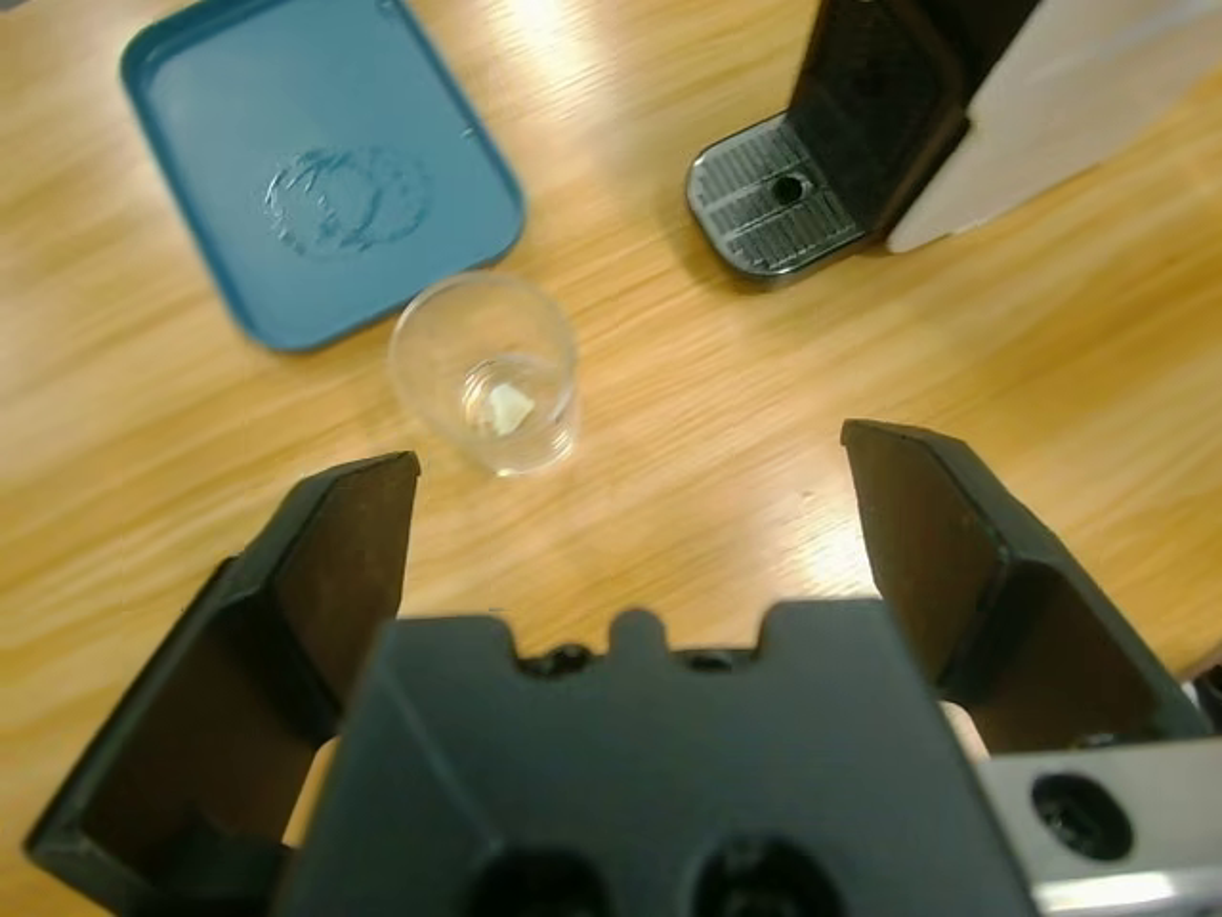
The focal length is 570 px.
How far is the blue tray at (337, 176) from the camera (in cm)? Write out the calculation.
Real size ≈ 16.9 cm
Opposite edges: (184, 212), (452, 78)
Size in the image = √((452 - 184)² + (212 - 78)²) = 300 px
Depth = focal length × real size / size in the image = 570 × 16.9 / 300 = 32.1 cm
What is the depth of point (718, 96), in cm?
34.1
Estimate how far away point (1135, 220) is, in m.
0.338
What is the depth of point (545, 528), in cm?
29.5
